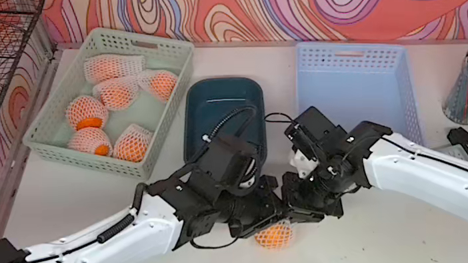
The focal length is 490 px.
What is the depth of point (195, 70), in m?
1.179
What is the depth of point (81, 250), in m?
0.486
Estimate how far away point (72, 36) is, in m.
1.244
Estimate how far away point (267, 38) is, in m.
1.257
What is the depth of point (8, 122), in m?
1.085
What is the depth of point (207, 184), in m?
0.660
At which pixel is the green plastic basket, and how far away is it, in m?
(49, 130), 1.025 m
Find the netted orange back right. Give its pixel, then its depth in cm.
(160, 83), 107.1 cm
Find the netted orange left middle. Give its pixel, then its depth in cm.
(84, 106), 101.0 cm
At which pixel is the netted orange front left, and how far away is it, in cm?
(92, 140), 95.6 cm
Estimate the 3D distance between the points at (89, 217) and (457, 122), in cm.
81.9
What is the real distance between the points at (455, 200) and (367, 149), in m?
0.127
